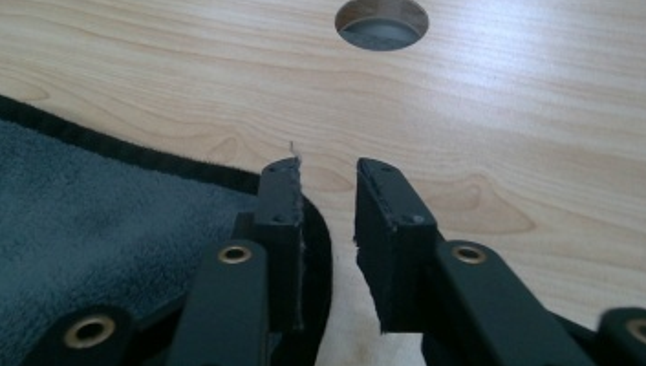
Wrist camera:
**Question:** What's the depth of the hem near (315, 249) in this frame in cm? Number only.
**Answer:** 13.7

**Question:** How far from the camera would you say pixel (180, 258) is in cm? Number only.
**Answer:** 13.2

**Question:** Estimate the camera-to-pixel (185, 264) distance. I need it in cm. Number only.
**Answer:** 13.0

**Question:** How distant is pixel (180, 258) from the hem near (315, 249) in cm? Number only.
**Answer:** 4.6

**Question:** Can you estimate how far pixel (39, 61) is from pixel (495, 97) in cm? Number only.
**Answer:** 24.2

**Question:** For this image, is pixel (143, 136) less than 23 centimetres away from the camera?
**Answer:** yes

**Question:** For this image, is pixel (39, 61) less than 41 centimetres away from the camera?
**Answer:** yes

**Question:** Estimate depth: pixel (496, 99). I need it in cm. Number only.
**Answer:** 18.4

